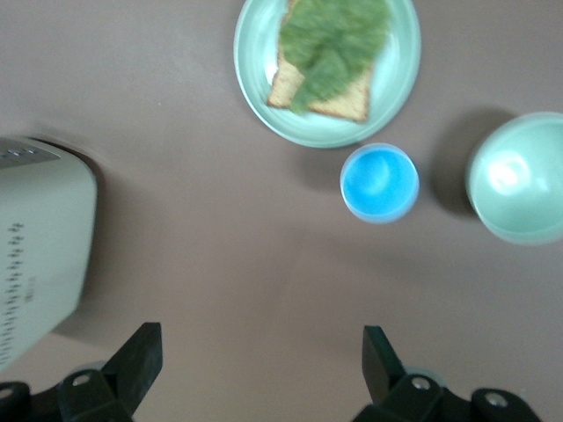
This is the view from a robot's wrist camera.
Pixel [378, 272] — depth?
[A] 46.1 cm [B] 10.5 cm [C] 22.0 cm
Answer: A
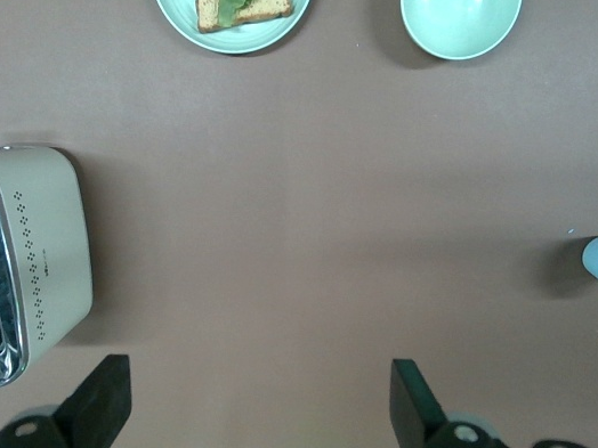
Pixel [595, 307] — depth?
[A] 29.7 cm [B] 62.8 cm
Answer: B
